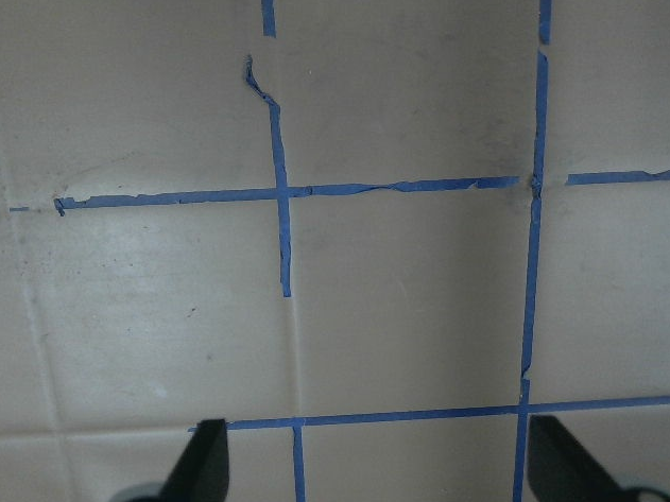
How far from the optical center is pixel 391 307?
0.485 metres

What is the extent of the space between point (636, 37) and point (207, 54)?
37.7 centimetres

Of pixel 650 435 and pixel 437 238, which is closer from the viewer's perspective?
pixel 437 238

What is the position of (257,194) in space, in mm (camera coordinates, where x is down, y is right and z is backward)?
(-52, -72, -454)

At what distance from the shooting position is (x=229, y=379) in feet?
1.642

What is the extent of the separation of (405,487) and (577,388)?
21.3cm

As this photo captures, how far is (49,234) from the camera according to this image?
0.458 metres

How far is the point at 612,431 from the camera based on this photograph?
20.74 inches

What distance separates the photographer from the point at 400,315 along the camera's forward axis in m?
0.487

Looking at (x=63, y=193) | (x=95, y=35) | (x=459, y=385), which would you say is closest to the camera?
(x=95, y=35)

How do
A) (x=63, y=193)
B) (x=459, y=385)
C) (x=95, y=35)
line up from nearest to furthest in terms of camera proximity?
(x=95, y=35) < (x=63, y=193) < (x=459, y=385)

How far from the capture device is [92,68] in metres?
0.423

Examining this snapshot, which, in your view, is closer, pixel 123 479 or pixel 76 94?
pixel 76 94

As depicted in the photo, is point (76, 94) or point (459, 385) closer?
point (76, 94)

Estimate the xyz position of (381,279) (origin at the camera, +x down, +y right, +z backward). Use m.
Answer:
(0.028, 0.045, -0.477)

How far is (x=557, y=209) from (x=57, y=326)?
0.496m

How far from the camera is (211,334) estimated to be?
488 mm

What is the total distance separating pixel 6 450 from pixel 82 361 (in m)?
0.137

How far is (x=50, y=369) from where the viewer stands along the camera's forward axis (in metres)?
0.493

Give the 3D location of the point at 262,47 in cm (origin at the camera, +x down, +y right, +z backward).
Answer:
(-17.6, -6.2, -42.2)

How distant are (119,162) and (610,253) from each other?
47.1 centimetres

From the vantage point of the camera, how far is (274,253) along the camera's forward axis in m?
0.468

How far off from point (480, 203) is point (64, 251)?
0.393 m
